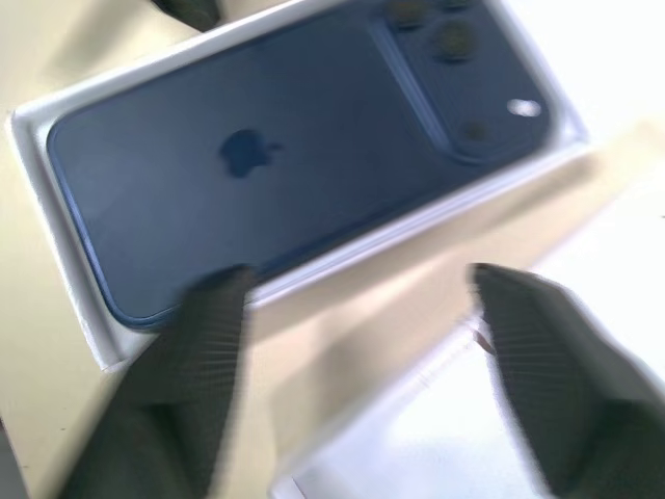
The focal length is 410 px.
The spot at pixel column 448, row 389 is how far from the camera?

About 0.141 metres

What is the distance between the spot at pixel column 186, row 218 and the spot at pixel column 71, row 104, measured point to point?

About 0.060 metres

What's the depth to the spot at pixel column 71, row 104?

About 0.139 metres

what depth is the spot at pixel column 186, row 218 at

About 0.130 metres

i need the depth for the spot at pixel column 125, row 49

About 0.166 metres

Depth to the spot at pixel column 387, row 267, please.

About 0.151 metres

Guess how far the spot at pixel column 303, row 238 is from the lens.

About 0.136 metres

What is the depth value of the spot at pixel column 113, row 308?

About 0.123 metres

